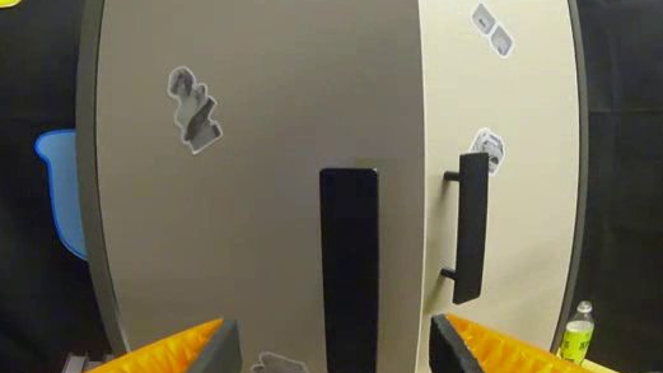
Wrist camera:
Prompt: What depth does the camera see pixel (639, 346) at?
Response: It's about 37.5 inches away.

Prompt: I want to know how far pixel (625, 224) is from pixel (50, 250).
Response: approx 62.6 inches

Prompt: What's the camera's distance to pixel (41, 363)?
Response: Close to 29.2 inches.

Prompt: Give an estimate of the distance between pixel (160, 266) and pixel (41, 363).
Response: They're about 34.1 inches apart.

Prompt: What distance is pixel (588, 261) from the camera at?
Response: The depth is 46.0 inches.

Prompt: Between pixel (153, 237) and pixel (639, 346), how far is it?
Response: About 56.5 inches apart.

Prompt: For this photo, is pixel (50, 250) or pixel (160, 266) closer to the camera?
Response: Pixel (160, 266) is closer to the camera.

Prompt: Can you see whether pixel (625, 224) or pixel (153, 237) is farther from the camera?
Response: That would be pixel (625, 224).

